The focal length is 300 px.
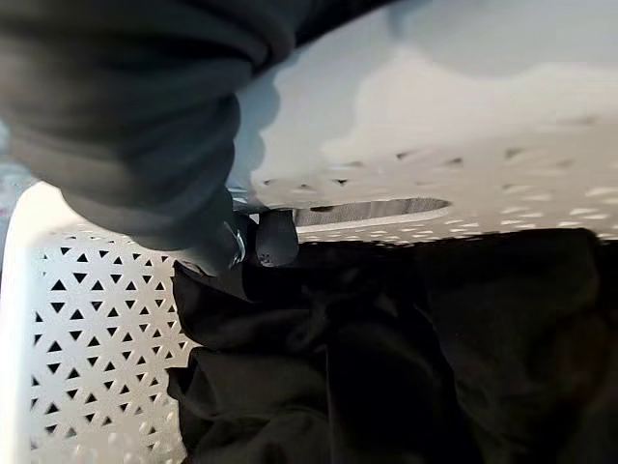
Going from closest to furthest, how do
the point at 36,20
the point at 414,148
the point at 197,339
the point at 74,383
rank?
the point at 36,20, the point at 414,148, the point at 74,383, the point at 197,339

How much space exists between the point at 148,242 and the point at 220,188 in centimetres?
2.1

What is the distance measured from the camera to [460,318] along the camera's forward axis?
0.531 ft

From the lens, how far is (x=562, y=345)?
0.145m

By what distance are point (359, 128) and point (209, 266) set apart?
6.2cm

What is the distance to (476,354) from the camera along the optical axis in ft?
0.504

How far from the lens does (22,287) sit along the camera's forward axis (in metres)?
0.143

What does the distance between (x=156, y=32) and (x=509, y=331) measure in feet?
0.601

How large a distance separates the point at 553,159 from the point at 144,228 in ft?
0.296

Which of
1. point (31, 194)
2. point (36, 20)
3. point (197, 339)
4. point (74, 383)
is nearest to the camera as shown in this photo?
point (36, 20)

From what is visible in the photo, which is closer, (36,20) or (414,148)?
(36,20)

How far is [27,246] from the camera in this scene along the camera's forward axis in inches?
5.59

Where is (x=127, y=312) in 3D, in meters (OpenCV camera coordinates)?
(-0.099, 0.040, 0.182)

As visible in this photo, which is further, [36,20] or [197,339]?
[197,339]

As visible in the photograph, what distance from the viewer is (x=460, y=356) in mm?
156

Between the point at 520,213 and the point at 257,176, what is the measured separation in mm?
100

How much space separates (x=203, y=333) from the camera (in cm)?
19.1

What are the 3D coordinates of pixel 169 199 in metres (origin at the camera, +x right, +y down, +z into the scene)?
(-0.025, -0.009, 0.061)

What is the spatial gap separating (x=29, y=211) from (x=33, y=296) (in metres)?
0.045

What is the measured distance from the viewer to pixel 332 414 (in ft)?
0.499

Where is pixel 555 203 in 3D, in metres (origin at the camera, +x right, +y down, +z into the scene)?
(0.084, -0.014, 0.097)

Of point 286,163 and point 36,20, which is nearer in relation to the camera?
point 36,20

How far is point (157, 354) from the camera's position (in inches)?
7.68
